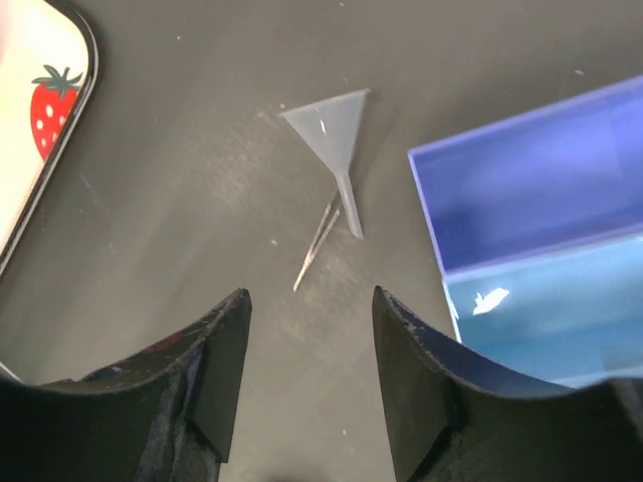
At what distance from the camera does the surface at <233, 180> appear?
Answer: 0.321 m.
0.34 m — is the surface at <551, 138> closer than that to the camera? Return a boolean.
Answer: True
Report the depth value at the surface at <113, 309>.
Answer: 0.364 m.
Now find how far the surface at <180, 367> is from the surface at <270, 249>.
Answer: 0.245 m.
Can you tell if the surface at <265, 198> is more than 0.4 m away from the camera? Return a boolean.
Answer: False
